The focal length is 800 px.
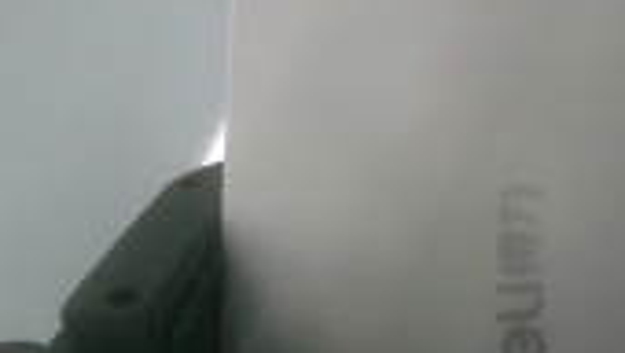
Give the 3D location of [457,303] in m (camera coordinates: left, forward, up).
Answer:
(-0.015, 0.081, -0.013)

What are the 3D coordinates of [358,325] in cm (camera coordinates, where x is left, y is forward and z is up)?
(-0.5, 8.3, -1.5)

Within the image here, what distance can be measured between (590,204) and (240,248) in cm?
3.7

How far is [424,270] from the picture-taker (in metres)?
0.08

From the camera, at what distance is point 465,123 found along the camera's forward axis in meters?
0.08

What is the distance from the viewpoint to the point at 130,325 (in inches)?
2.77

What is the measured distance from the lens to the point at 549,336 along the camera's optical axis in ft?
0.26

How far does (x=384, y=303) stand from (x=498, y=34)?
1.22 inches

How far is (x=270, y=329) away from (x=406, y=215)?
0.72 inches

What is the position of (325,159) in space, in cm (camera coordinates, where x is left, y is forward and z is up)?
(-0.2, 8.5, 0.2)

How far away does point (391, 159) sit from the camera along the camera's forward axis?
0.08 meters

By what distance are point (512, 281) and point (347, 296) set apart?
17 mm

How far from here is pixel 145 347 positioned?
71mm

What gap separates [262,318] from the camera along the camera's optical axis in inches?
3.33

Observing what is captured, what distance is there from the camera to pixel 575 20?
0.08 m

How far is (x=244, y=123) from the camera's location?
0.09 metres
